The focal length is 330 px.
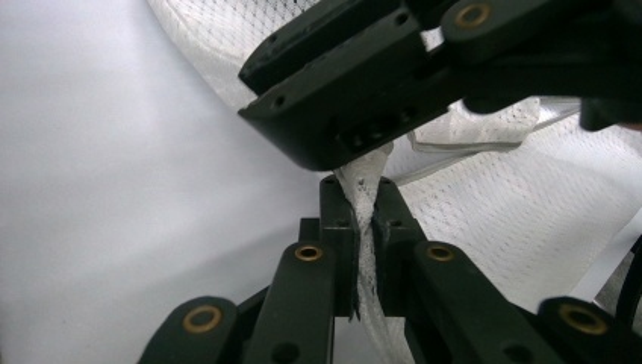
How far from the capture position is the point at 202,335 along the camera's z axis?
4.9 centimetres

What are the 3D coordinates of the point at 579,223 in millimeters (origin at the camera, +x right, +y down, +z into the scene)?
(148, 24, 187)

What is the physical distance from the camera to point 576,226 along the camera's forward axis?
18.5 cm

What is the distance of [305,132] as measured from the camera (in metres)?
0.070

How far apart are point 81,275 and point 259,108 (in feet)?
0.286

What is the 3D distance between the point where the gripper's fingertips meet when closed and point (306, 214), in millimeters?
34

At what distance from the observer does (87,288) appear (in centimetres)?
10.2

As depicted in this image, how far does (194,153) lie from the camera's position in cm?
14.5

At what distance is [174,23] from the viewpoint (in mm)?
159

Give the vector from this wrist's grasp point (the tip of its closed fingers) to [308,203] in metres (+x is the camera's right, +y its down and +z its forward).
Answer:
(-0.016, 0.002, 0.034)

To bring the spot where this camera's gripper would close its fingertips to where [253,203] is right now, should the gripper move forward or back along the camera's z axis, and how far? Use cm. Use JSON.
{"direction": "forward", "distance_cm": 2.6}

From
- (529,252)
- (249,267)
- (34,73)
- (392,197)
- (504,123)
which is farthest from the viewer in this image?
(504,123)

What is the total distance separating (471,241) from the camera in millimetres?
158

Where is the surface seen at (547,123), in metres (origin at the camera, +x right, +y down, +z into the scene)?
(0.165, -0.043, 0.239)

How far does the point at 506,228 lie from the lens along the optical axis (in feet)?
0.556

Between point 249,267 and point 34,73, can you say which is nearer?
point 249,267

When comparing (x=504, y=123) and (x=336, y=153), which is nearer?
(x=336, y=153)

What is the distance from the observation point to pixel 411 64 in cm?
6.2

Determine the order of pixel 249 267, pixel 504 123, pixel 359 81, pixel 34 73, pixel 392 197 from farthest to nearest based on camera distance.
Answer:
pixel 504 123 → pixel 34 73 → pixel 249 267 → pixel 392 197 → pixel 359 81

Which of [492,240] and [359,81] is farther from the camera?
[492,240]

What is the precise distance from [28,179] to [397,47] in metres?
0.133

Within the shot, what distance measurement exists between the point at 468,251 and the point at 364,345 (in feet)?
0.228

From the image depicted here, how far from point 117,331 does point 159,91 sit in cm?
10.9

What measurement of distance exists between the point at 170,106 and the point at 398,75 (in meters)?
0.128

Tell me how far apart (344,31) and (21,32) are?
17.1cm

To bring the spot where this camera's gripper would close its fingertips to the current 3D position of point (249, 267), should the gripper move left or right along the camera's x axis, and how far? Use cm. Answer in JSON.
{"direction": "left", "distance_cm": 3.6}

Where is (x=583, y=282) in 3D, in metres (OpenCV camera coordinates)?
(0.136, 0.052, 0.168)
